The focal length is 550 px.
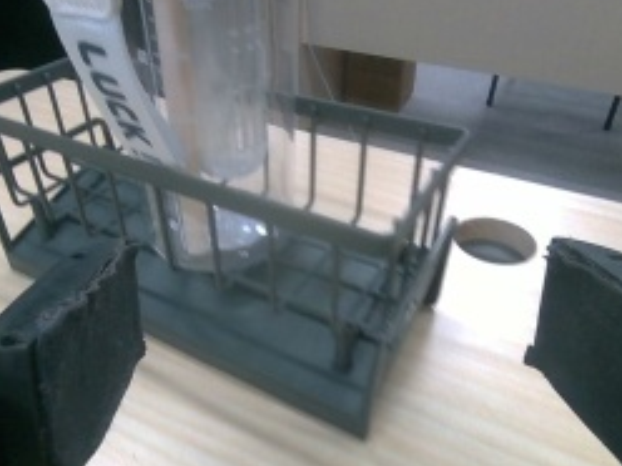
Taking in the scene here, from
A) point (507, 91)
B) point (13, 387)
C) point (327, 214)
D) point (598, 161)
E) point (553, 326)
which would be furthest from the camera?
point (507, 91)

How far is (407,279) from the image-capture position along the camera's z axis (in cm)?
26.2

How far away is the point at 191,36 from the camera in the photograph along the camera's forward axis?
0.194 meters

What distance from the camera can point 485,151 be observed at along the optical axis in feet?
5.743

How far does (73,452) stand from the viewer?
72 mm

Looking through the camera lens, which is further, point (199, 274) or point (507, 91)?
point (507, 91)

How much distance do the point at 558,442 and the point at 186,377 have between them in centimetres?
17.1

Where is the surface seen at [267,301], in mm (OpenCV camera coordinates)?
(-22, 34, 270)

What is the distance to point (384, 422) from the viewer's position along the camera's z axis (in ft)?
0.808

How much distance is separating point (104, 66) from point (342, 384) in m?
0.159

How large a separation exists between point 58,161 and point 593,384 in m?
0.425

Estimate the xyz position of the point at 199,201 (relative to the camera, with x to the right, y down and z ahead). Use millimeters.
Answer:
(-47, -13, 227)

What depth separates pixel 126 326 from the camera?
0.090m

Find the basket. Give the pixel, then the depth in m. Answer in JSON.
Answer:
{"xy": [259, 331], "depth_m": 0.260}

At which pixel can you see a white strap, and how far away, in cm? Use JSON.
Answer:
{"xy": [96, 31], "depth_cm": 15.9}

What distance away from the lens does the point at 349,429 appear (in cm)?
23.7

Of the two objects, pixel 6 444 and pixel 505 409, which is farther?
pixel 505 409

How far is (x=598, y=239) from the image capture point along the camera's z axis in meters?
0.361

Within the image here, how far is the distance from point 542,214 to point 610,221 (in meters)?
0.044
